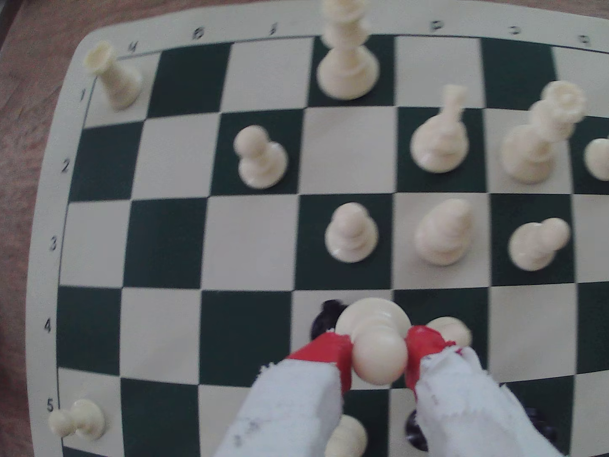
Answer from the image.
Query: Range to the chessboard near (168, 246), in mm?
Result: 207mm
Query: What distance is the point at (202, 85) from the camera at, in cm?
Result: 22.2cm
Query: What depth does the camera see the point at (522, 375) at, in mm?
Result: 177mm
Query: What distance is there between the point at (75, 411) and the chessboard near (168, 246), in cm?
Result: 8.4cm
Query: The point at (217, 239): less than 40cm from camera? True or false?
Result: true
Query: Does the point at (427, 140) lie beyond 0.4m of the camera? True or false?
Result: false
